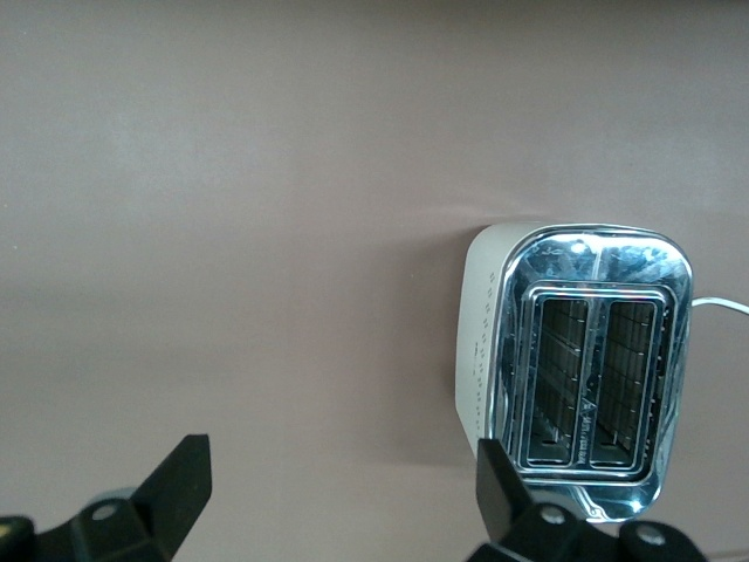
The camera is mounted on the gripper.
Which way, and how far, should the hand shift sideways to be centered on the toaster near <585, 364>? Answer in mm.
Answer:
178 millimetres to the right.
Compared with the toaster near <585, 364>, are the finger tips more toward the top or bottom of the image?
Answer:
Bottom.
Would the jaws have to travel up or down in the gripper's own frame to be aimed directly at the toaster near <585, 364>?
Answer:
Down.
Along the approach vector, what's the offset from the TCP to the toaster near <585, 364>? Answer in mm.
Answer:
191 millimetres.
